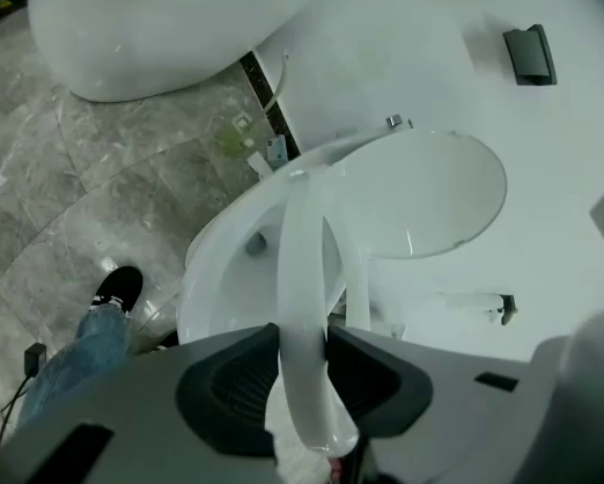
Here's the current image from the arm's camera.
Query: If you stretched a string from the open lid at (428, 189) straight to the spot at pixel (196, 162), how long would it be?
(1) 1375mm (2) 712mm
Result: (2) 712mm
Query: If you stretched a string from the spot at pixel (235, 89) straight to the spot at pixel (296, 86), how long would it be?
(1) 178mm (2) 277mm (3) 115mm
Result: (2) 277mm
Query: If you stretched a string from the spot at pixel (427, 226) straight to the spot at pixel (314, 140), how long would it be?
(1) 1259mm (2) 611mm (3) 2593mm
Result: (2) 611mm
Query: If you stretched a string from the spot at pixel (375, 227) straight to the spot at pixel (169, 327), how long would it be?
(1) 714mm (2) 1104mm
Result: (1) 714mm
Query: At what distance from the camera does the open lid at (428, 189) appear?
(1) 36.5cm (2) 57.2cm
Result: (1) 36.5cm
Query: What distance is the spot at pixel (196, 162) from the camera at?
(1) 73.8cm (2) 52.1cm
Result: (2) 52.1cm
